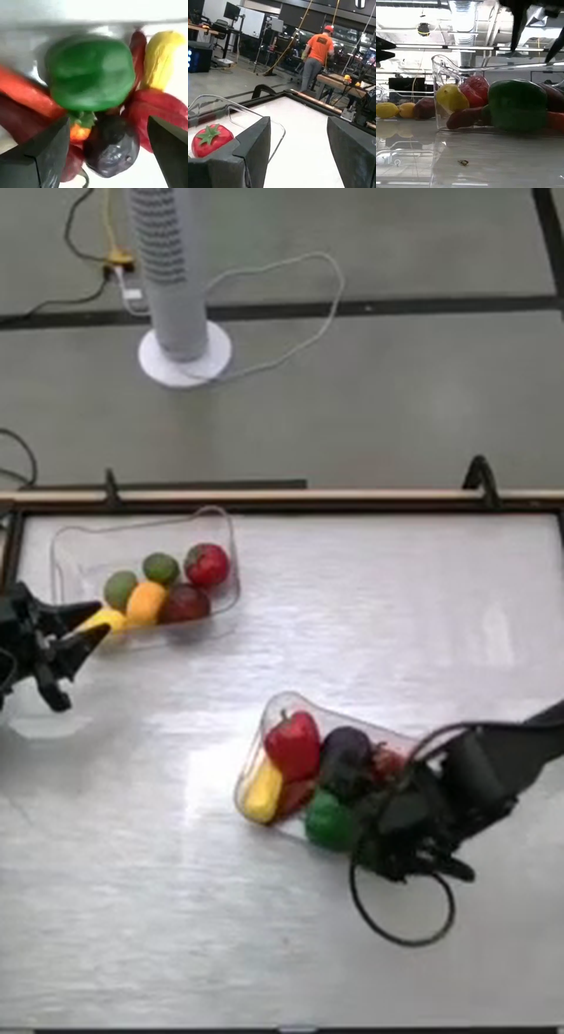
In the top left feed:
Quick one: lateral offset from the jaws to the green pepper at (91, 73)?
1.1 centimetres left
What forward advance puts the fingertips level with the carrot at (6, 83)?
Around 6.0 centimetres
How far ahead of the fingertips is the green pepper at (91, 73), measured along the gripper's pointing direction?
Around 5.6 centimetres
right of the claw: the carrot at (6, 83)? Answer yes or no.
No
